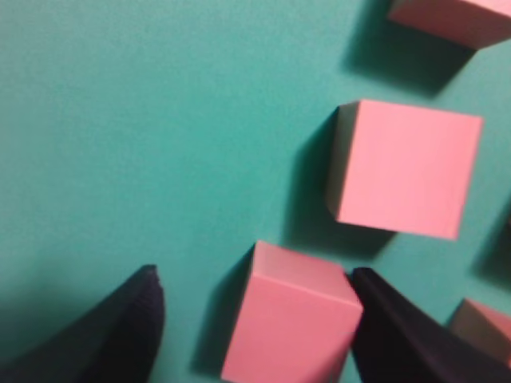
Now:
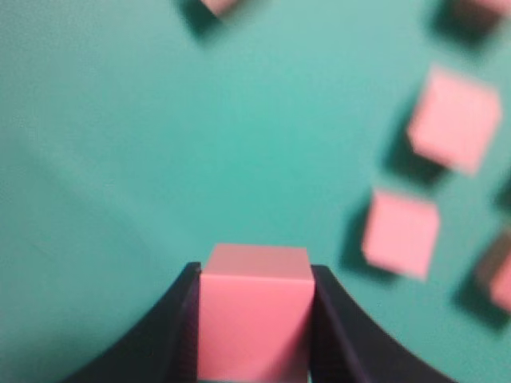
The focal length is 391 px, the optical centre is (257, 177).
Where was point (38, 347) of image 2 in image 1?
out of view
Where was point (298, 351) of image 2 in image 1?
moved
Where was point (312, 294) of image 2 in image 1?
on the gripper
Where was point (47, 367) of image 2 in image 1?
out of view
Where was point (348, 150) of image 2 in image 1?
[313, 65]
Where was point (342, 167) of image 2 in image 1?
[304, 99]
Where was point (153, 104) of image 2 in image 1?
out of view
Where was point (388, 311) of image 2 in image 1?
hidden
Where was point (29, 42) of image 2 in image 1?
out of view
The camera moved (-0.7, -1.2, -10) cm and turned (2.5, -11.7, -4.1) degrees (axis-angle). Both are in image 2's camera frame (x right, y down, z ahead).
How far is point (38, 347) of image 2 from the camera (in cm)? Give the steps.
Same point in image 1: out of view, so can't triangulate
Depth ~ 28.6 cm
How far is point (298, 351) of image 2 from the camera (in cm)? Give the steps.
Same point in image 1: it moved, so can't triangulate
Depth ~ 10.4 cm
